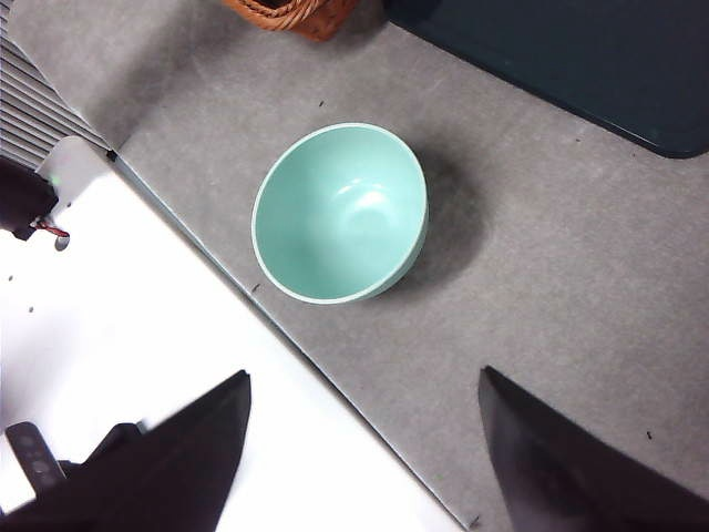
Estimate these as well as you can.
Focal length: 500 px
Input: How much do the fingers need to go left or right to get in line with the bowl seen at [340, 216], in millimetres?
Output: left: 17
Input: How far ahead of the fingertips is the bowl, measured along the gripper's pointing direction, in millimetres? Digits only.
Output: 249
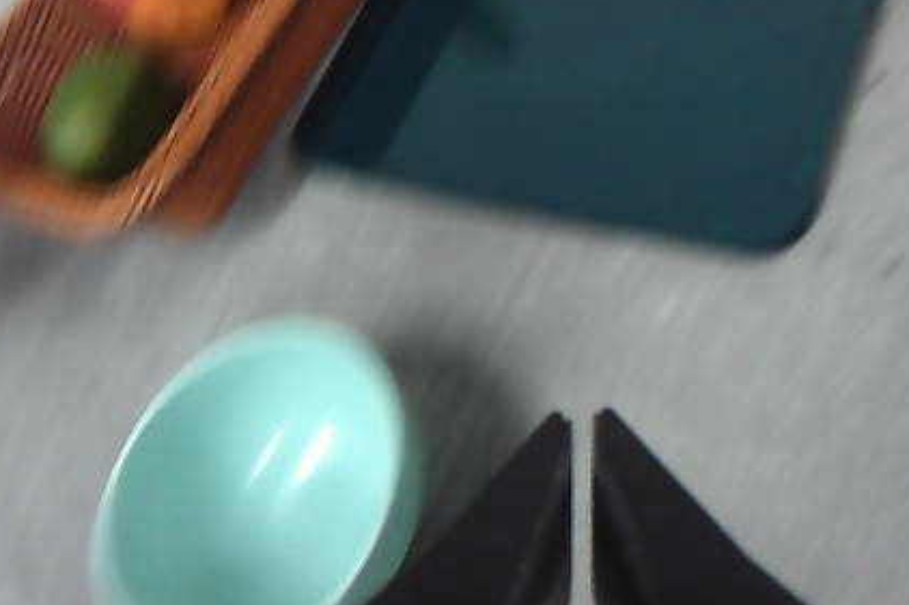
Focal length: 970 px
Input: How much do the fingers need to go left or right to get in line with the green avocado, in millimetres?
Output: left: 231
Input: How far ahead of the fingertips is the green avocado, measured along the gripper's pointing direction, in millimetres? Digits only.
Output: 369
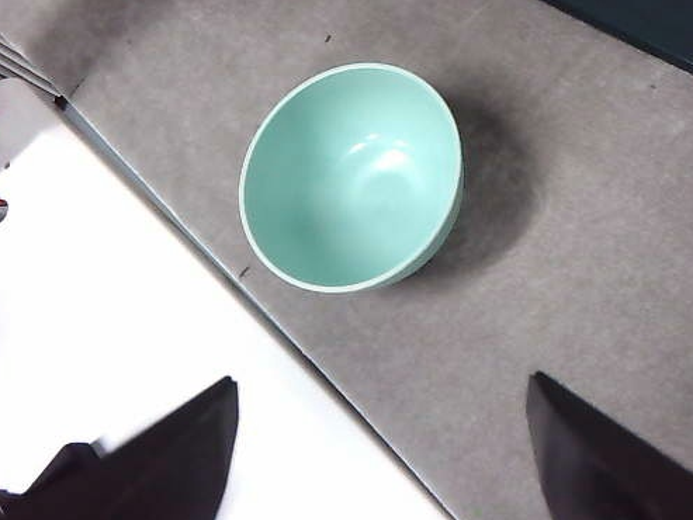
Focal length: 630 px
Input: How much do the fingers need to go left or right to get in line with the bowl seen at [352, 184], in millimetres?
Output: left: 17
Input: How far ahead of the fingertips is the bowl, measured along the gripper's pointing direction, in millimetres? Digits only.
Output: 249
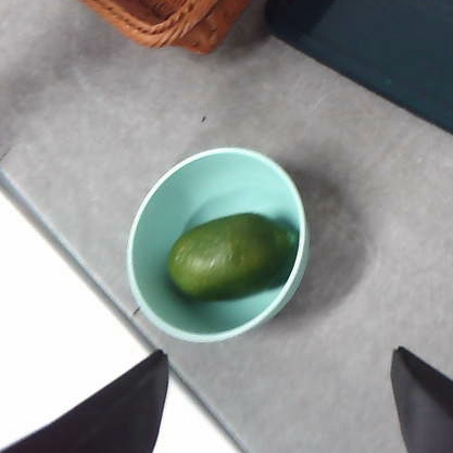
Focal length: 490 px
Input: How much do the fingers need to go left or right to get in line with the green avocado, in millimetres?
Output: left: 24
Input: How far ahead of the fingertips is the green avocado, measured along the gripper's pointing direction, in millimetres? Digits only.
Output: 169
